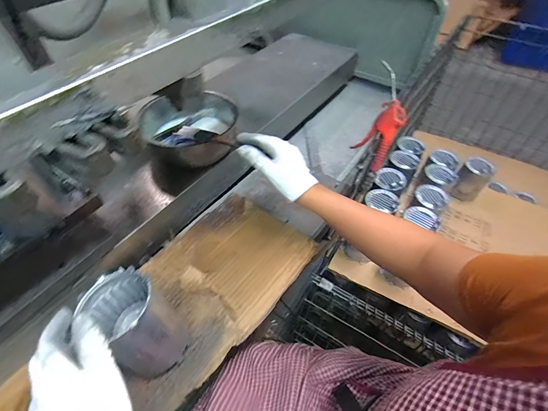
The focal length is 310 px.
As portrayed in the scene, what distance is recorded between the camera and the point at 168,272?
1.685 ft

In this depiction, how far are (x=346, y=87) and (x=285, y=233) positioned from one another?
26.88 inches

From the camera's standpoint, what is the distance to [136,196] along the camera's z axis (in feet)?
1.827

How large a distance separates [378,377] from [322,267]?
1.205 feet

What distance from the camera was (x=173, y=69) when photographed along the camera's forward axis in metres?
0.344

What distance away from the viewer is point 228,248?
53.8 cm

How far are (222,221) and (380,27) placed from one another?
34.15 inches

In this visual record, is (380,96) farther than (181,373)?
Yes

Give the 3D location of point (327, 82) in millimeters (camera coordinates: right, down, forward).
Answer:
(171, -392, 989)

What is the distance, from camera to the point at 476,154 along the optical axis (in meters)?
1.215

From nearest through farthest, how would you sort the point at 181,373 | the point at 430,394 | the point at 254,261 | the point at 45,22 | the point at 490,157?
the point at 430,394, the point at 181,373, the point at 254,261, the point at 45,22, the point at 490,157

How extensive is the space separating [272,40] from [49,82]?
0.998 metres

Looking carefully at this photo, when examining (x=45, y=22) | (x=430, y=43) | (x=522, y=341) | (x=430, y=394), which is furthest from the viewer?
(x=430, y=43)

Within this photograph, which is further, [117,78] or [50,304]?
[50,304]

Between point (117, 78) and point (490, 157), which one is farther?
point (490, 157)

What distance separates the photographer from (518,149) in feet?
3.899

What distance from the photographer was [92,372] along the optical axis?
301mm

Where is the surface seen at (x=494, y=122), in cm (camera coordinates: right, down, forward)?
(86.1, -32.6, 120.5)

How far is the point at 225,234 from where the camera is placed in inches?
22.00

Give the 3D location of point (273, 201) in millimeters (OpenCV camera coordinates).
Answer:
(0, -7, 606)

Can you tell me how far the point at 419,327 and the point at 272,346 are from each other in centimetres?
38.0

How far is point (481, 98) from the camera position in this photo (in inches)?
43.69

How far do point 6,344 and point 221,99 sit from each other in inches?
20.85
